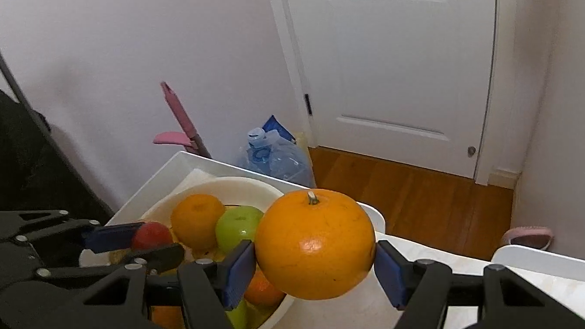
**Question:** If some code reports x(the pink slipper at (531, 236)) > x(the orange at (314, 238)) for this photo, which way across the image, left or right, does its x-axis run? Answer in JSON.
**Answer:** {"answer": "right"}

**Question:** Which of the pink slipper or the orange at (314, 238) would a right-to-left scan of the image pass over first? Answer in JSON.
**Answer:** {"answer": "the pink slipper"}

**Question:** If a depth image from this camera shows near things brighter, would the pink slipper appear darker than the orange at (314, 238)? Answer in JSON.
**Answer:** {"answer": "yes"}

